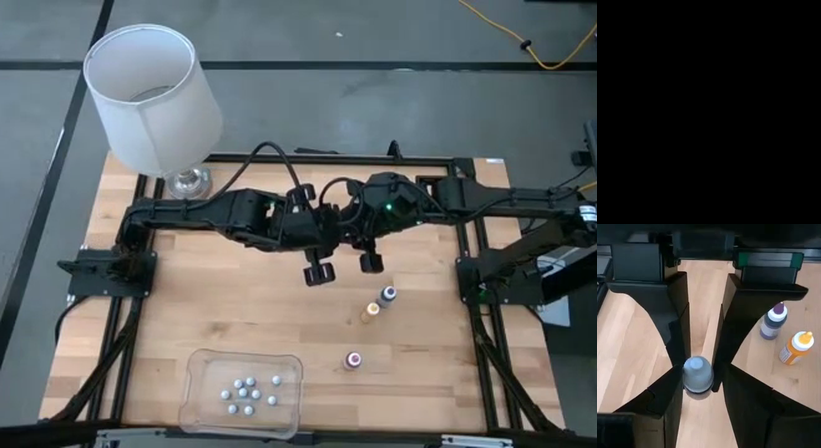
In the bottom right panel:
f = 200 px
How far off is the small bottle at (697,373) from the hand's fingertips? In metres, please.

0.008 metres

